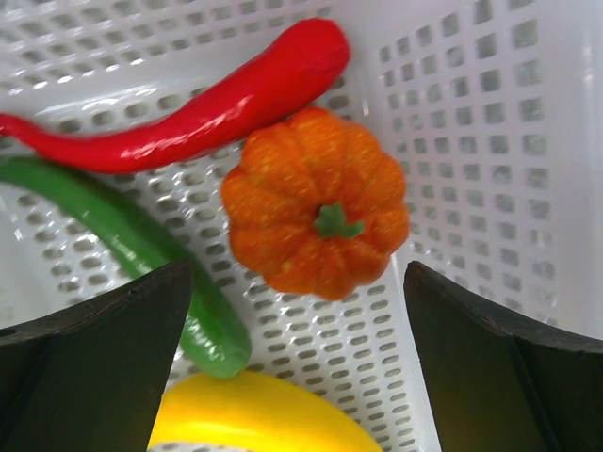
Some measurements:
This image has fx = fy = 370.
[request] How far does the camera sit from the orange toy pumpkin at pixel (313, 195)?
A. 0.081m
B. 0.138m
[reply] B
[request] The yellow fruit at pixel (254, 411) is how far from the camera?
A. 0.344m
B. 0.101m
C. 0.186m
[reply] C
